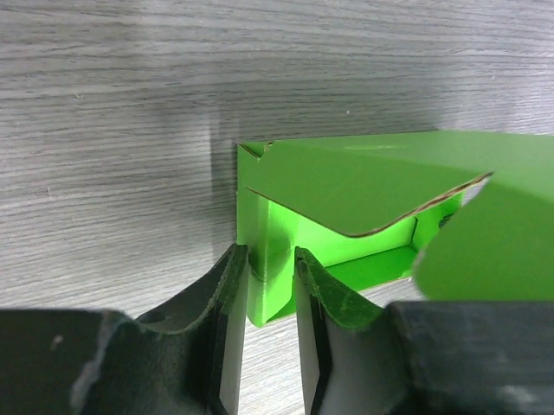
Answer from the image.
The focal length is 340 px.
How much is the distance from the spot at column 49, row 135 to the spot at column 352, row 264? Give it in inches. -> 6.4 inches
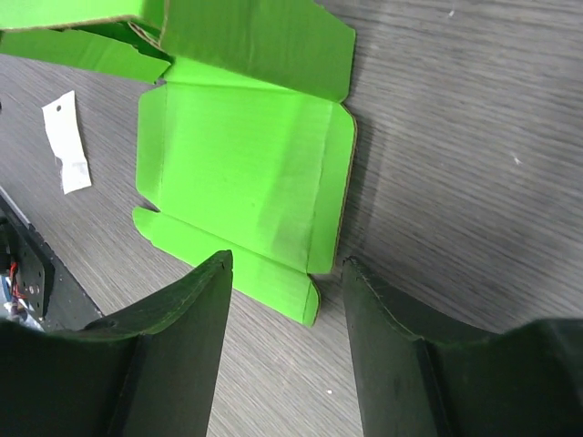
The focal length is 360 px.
How much is the distance from the spot at column 261, row 75 to the spot at column 393, row 248? Give it in inches. -> 3.2 inches
